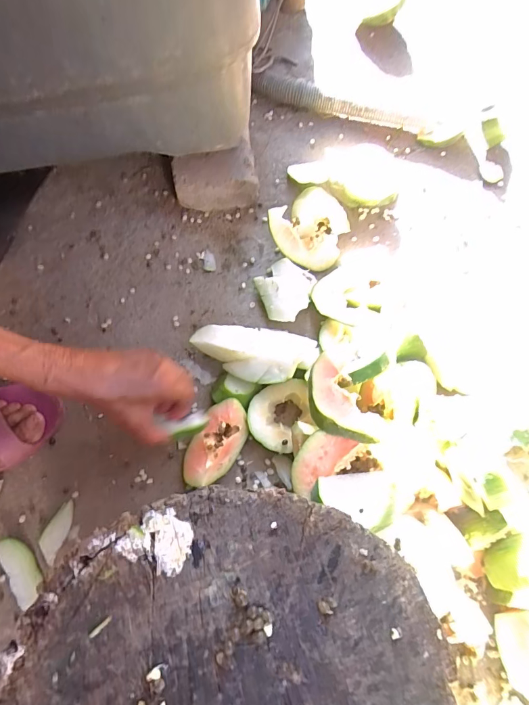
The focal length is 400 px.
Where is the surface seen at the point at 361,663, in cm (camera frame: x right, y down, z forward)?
(5.0, 16.1, 20.9)

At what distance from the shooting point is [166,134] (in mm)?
427

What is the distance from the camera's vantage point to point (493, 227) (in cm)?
55.8

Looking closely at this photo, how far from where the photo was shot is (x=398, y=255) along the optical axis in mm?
536

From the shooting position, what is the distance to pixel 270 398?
1.414 ft

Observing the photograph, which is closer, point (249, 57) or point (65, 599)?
point (65, 599)

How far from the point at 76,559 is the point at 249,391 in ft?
0.805

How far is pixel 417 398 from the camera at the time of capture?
0.426m

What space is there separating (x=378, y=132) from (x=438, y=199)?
5.62 inches

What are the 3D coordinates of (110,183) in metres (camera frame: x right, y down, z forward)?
(-0.221, -0.243, 0.579)

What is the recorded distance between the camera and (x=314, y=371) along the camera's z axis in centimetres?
36.7

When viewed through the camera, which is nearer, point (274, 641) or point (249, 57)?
point (274, 641)

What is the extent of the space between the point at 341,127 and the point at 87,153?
15.04 inches

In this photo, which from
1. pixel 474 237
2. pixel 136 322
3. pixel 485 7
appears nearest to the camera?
pixel 136 322

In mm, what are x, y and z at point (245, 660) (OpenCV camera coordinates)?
(-9, 156, 204)

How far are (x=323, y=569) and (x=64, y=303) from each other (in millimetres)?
437

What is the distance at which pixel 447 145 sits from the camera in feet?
1.969

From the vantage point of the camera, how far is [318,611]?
216 millimetres

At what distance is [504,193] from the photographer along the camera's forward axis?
568 millimetres

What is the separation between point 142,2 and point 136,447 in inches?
16.92

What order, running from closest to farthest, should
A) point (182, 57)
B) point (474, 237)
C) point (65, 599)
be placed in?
point (65, 599)
point (182, 57)
point (474, 237)

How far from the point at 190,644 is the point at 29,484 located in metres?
0.302

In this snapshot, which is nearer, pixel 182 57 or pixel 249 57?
pixel 182 57
